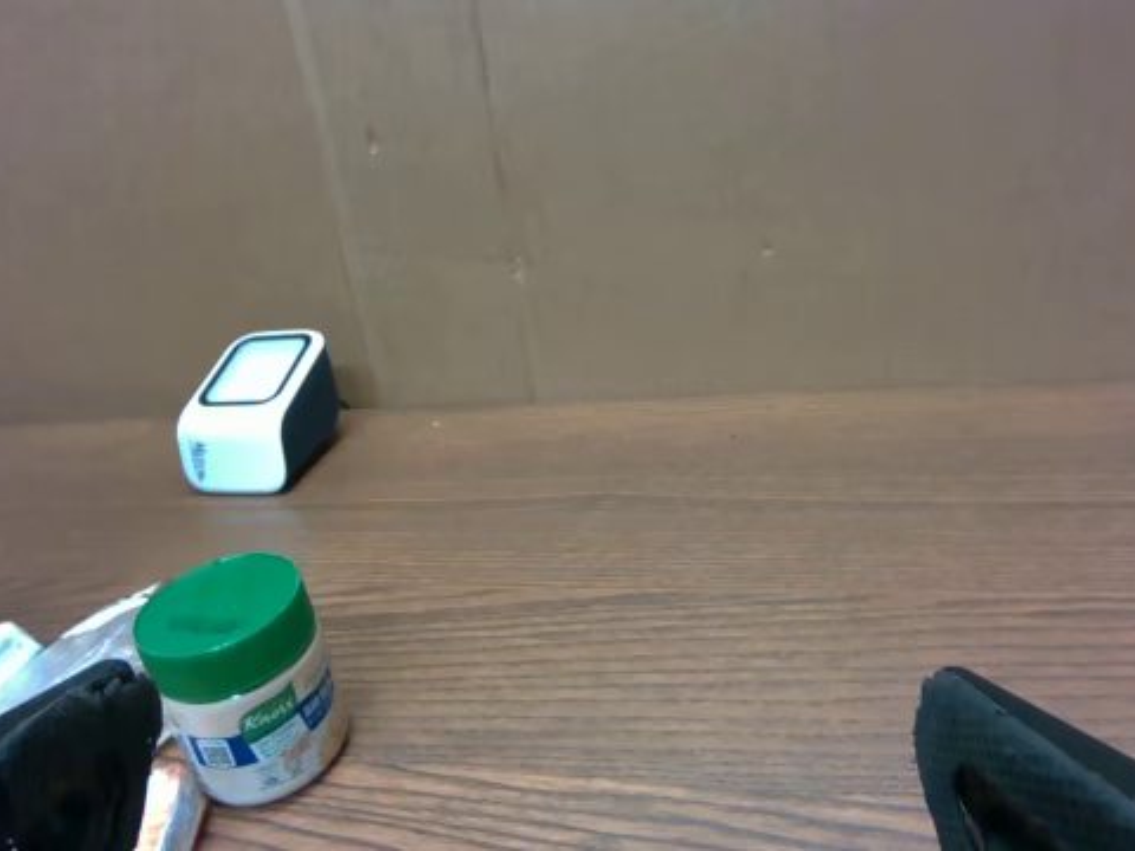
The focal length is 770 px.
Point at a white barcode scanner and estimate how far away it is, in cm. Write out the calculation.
Pixel: (256, 429)
Edges: (183, 412), (336, 412)
Apparent span = 336 - 183 = 153 px
Real span ≈ 11.5 cm
Depth = focal length · real span / apparent span = 770 · 11.5 / 153 = 57.9 cm
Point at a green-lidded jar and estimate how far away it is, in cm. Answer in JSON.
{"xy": [230, 641], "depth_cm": 28.3}
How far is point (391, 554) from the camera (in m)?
0.48
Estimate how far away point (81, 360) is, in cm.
76.9
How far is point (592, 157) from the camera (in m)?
0.57
